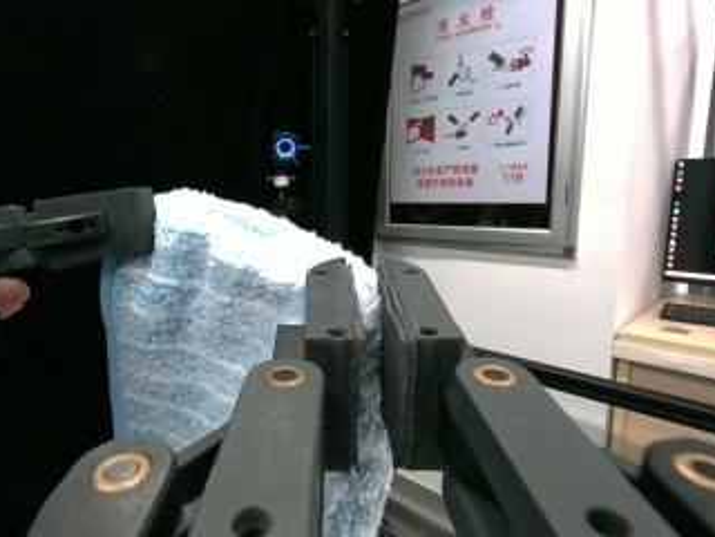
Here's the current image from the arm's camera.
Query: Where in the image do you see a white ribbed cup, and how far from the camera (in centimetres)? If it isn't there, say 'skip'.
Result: skip
Query: In this picture, how far from the camera is the spot at pixel <128, 309>?
Result: 16.8 cm
Query: Measure the straight-line distance from the spot at pixel <707, 159> to the towel @ <206, 312>. If it isn't there, say 'skip'.
Result: 165.8 cm
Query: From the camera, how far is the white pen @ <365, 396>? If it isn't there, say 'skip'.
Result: skip
